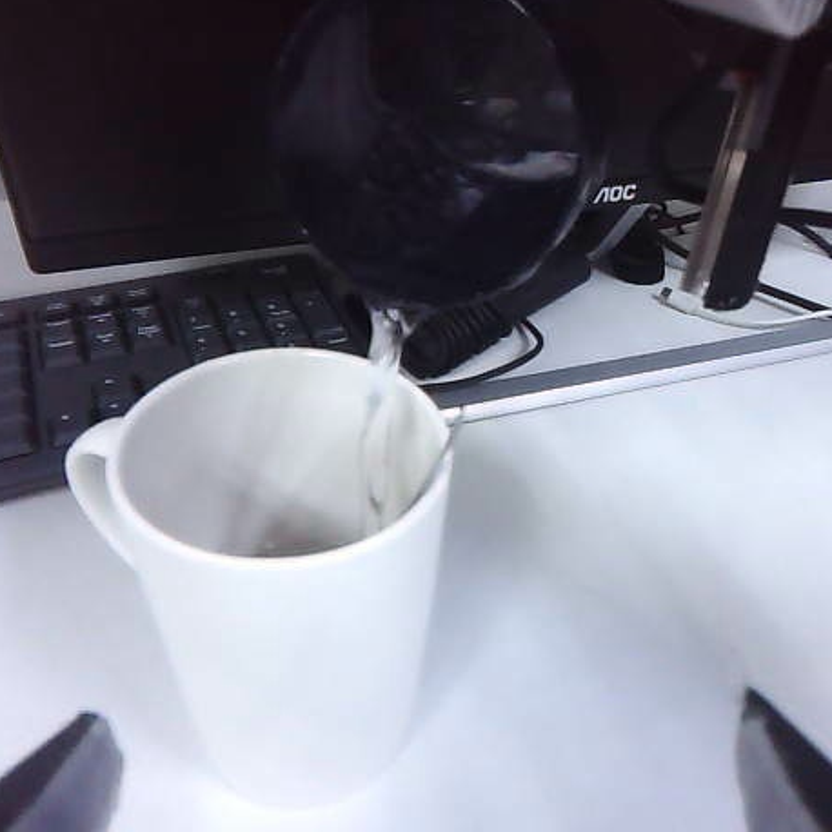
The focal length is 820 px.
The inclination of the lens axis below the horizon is 40 deg.
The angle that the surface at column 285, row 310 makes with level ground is 1 deg.
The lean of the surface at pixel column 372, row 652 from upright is 4 deg.
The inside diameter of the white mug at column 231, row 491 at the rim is 0.077 meters.
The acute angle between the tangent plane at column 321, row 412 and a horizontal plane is 81 deg.
